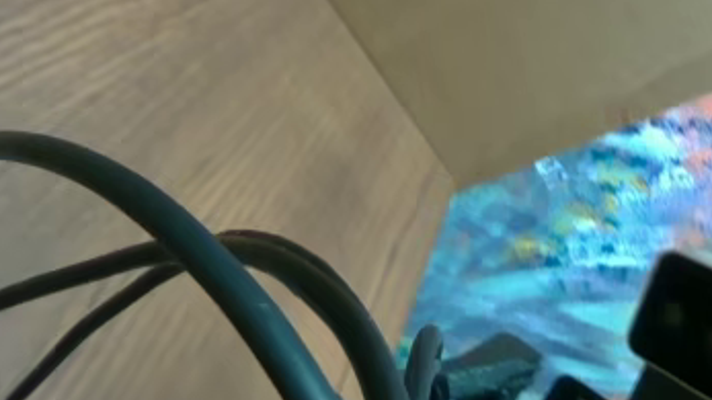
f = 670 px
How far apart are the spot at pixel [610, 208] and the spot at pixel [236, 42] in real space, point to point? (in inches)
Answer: Best guess: 20.5 in.
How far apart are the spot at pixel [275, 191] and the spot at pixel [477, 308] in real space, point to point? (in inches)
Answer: Best guess: 20.9 in.
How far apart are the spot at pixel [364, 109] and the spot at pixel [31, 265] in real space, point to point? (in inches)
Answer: Best guess: 17.0 in.
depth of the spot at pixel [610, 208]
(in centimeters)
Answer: 85.7 cm, roughly.
